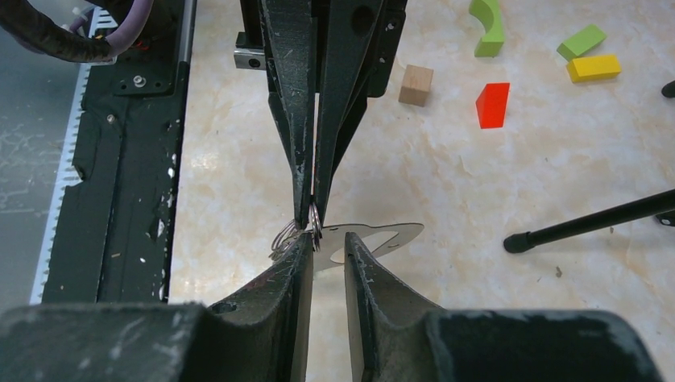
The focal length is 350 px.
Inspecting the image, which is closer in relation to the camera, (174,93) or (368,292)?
(368,292)

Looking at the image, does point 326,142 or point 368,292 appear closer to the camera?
point 368,292

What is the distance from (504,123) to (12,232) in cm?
53.7

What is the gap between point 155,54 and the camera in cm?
41.7

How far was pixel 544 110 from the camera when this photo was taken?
1.288 feet

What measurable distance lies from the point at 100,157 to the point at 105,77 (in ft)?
0.346

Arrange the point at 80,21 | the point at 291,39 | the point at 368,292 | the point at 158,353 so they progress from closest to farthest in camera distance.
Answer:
the point at 158,353, the point at 368,292, the point at 291,39, the point at 80,21

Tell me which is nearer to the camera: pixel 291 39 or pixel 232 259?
pixel 291 39

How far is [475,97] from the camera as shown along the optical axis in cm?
40.0

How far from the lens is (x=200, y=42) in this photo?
437mm

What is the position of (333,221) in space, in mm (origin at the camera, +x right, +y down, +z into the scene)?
(-5, 31, 358)

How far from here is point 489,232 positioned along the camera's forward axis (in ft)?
1.145

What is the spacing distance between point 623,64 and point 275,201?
439mm

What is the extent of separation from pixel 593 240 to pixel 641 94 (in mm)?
193

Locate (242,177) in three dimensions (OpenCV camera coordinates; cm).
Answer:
(-10.2, -1.4, 37.6)

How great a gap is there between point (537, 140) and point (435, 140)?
113mm

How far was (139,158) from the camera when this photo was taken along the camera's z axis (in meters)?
0.383

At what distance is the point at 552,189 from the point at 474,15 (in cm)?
23.8

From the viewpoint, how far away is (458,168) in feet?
1.222

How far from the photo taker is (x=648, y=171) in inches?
14.40

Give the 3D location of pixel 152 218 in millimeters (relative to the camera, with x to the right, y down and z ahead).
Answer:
(-193, 29, 362)

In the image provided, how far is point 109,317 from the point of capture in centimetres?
3.3

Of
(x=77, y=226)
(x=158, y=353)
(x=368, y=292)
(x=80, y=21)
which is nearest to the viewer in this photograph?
(x=158, y=353)
